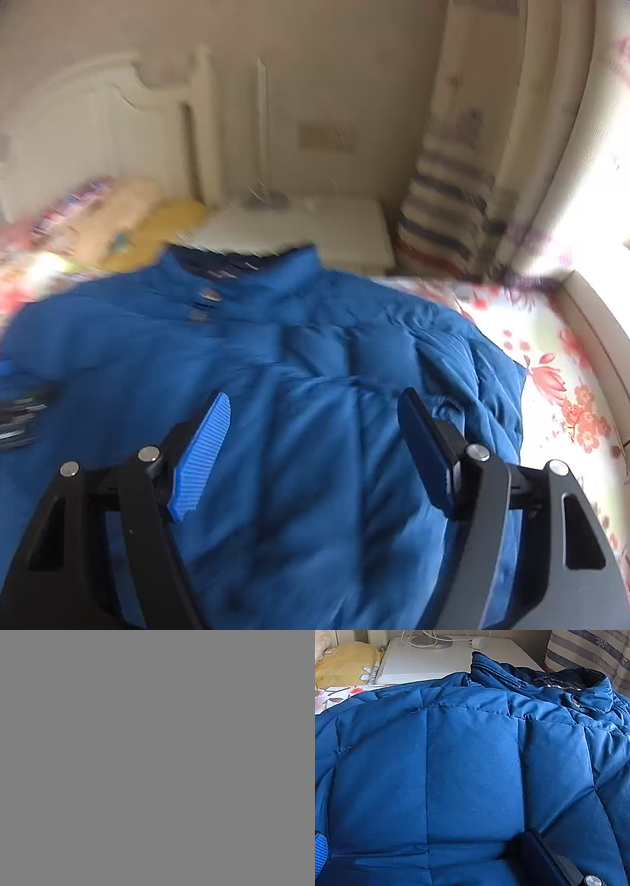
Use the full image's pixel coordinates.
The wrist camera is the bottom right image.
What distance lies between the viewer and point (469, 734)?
117 mm

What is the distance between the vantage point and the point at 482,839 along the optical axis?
9.8 cm

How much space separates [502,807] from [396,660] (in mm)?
655

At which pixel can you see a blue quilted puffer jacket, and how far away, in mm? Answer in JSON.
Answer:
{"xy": [470, 784], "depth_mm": 105}

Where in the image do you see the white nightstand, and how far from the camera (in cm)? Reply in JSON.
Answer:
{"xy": [422, 660], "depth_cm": 64.0}

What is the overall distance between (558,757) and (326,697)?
0.782ft

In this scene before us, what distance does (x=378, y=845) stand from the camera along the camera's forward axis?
3.45 inches

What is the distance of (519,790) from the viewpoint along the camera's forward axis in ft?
0.369

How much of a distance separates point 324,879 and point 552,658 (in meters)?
0.822

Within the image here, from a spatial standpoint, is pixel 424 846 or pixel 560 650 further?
pixel 560 650

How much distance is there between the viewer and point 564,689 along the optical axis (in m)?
0.245

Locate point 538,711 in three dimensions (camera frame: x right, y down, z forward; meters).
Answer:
(0.042, -0.029, 0.140)

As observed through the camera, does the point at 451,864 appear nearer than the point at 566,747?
Yes

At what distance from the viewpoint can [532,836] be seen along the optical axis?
96 mm

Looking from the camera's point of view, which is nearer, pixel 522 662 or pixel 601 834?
pixel 601 834

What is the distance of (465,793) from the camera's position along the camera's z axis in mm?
103

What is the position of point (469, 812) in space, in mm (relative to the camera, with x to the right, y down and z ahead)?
(-1, 24, 100)

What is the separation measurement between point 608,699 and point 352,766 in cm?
27.5

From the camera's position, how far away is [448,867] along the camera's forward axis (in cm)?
9.0
